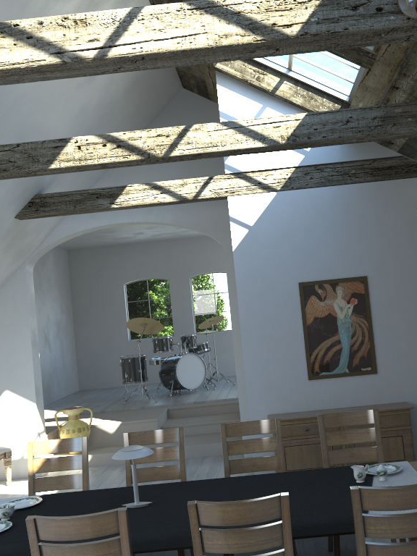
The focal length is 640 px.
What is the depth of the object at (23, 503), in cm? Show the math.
Opposite edges: (14, 504), (42, 498)
Real size: about 18.6 cm
Size in the image = sqrt((42 - 14)^2 + (504 - 498)^2) = 29 px
Distance from the camera = focal length * real size / size in the image = 640 * 18.6 / 29 = 410.5 cm
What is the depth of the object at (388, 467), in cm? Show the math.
Opposite edges: (366, 470), (402, 468)
Real size: about 23.0 cm
Size in the image = sqrt((402 - 366)^2 + (470 - 468)^2) = 36 px
Distance from the camera = focal length * real size / size in the image = 640 * 23.0 / 36 = 408.9 cm
